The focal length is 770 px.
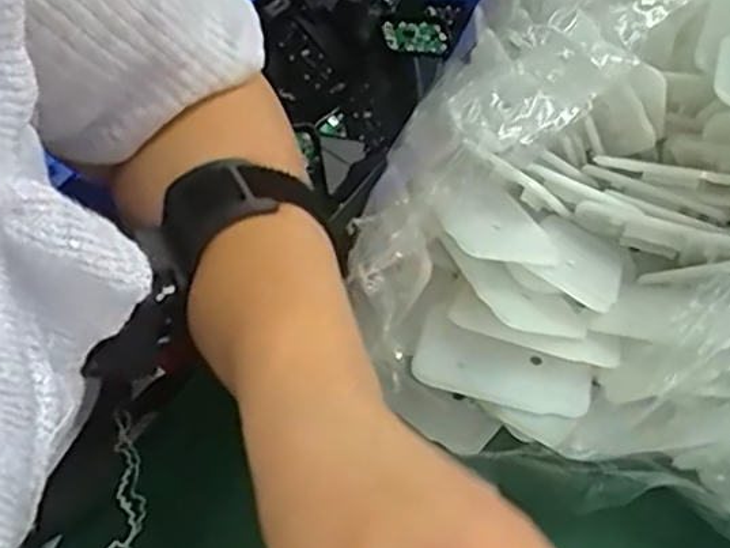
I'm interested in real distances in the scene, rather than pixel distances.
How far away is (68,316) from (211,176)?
3.50 inches

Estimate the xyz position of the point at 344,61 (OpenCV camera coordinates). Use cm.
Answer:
(-1.6, -18.9, 68.4)

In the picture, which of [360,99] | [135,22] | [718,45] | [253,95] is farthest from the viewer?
[360,99]

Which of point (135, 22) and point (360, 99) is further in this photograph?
point (360, 99)

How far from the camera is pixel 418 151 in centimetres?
34.3

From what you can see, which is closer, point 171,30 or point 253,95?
point 171,30

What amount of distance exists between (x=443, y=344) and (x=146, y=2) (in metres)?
0.162

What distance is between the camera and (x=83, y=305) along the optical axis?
21.6 centimetres

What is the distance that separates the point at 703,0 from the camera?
0.313 metres

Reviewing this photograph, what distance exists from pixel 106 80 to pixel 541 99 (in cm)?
15.5

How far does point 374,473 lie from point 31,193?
0.348 feet

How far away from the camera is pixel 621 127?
339 mm

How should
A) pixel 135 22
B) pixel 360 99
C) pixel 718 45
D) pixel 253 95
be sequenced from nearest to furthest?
pixel 135 22 → pixel 718 45 → pixel 253 95 → pixel 360 99

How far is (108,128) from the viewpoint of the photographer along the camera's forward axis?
0.994 feet

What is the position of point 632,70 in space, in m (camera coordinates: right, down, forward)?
(0.114, -0.087, 0.309)

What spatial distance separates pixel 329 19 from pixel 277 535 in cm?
57.3

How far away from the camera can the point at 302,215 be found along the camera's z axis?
0.941 ft

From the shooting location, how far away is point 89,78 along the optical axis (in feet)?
0.878

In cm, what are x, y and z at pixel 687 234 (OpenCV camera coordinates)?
(13.3, -1.6, 30.0)

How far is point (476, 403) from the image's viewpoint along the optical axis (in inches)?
11.31

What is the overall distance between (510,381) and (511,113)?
104 millimetres

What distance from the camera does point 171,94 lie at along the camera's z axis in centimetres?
29.7

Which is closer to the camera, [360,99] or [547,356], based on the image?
[547,356]
